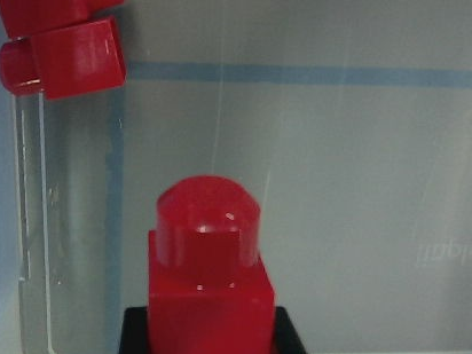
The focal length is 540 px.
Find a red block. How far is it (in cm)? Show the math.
Location: (212, 296)
Endpoints: (149, 294), (273, 294)
Span in the image = 273 − 149 = 124 px
Actual span ≈ 3.1 cm
Distance = focal length × actual span / span in the image = 540 × 3.1 / 124 = 13.5 cm
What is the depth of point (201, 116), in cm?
32.2
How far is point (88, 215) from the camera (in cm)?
33.9
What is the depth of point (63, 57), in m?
0.273
